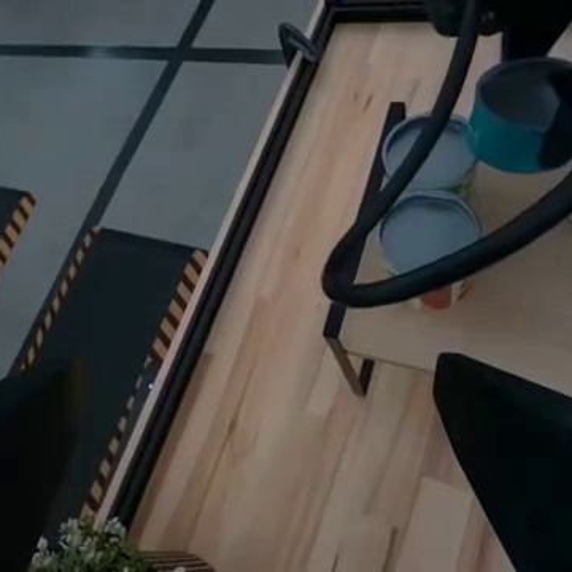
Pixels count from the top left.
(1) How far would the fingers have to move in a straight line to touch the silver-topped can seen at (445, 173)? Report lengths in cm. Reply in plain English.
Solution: That's about 28.8 centimeters.
